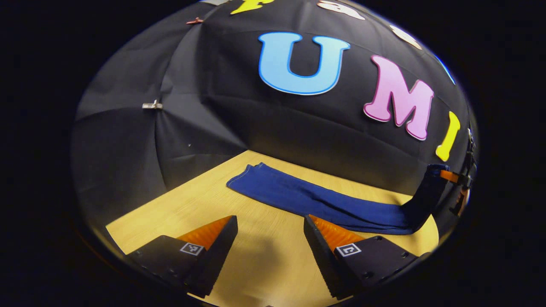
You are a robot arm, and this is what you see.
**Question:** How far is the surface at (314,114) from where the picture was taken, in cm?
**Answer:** The surface at (314,114) sits about 45.0 cm away.

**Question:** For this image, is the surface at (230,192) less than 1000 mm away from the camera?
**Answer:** yes

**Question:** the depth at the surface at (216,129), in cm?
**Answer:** Close to 61.7 cm.

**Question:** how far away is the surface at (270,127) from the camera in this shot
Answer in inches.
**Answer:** I'd say 21.9 in.

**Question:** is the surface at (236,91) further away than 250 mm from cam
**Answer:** yes

